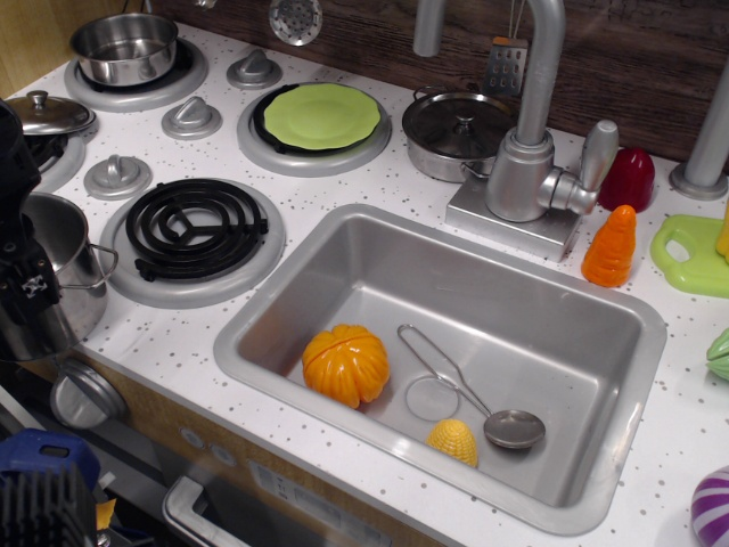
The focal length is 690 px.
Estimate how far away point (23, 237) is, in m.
0.32
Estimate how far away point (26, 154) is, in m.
0.33
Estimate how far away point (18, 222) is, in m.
0.32
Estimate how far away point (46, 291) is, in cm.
36.2
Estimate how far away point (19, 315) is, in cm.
34.8
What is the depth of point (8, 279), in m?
0.33
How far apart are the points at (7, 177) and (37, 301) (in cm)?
6.8
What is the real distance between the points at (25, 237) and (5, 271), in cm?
2.1
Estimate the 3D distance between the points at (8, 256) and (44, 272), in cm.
3.3
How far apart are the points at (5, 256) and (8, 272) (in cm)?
1.7
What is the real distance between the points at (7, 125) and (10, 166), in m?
0.02
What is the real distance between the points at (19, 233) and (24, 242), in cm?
0.7
